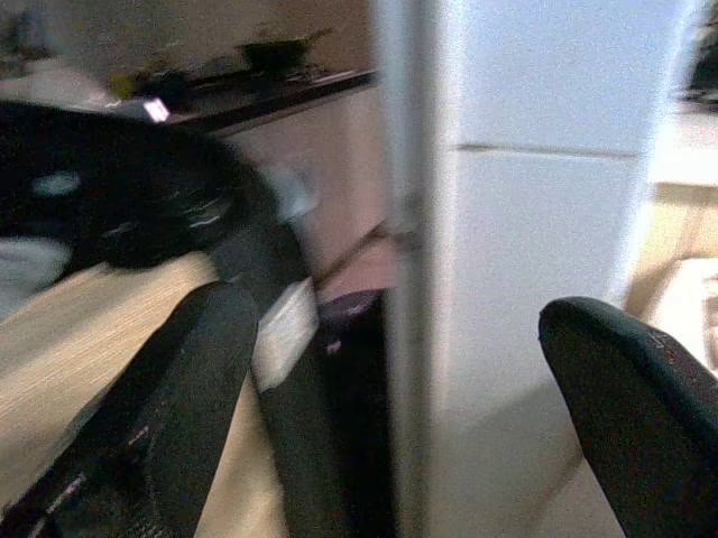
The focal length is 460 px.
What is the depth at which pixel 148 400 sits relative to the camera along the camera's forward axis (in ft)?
0.202

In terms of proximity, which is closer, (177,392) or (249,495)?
(177,392)

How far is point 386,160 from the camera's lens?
36.0cm

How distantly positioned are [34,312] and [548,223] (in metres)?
0.332

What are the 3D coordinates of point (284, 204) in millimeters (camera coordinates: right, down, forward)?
(-59, -48, 340)

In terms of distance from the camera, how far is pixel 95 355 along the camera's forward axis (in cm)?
19.1

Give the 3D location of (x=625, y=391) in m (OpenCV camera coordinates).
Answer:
(0.043, 0.020, 0.074)

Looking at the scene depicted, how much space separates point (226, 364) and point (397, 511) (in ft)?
2.007

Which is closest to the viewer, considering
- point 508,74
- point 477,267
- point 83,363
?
point 83,363

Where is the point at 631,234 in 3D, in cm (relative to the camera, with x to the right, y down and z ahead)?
(18.9, -2.4, 32.0)

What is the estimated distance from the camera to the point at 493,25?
28.9 centimetres

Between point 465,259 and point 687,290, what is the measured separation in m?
0.199

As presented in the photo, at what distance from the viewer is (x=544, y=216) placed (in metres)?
0.335

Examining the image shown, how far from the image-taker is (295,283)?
0.352m

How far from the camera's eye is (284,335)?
0.342 meters

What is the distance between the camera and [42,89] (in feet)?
3.091

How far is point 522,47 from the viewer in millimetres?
288

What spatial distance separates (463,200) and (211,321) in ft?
0.992

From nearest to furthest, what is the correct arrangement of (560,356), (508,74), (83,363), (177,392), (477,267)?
(177,392)
(560,356)
(83,363)
(508,74)
(477,267)

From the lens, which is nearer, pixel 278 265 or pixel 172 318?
pixel 172 318

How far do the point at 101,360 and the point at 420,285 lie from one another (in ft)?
0.893

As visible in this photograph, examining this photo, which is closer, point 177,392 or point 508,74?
point 177,392

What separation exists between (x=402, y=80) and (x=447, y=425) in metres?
0.356
